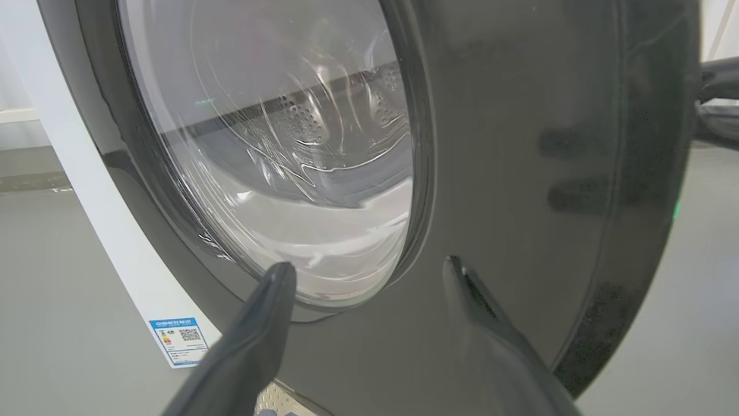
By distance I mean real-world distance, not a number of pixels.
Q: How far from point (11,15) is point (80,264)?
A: Roughly 27.5 in.
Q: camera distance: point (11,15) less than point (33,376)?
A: Yep.
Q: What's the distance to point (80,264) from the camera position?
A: Roughly 33.7 in.
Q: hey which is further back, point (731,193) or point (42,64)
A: Point (731,193).
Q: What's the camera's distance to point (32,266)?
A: Roughly 33.9 in.
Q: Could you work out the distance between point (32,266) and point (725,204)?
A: Roughly 69.7 in.
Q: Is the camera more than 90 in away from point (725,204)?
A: Nope.
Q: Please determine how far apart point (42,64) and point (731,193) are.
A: Roughly 59.6 in.
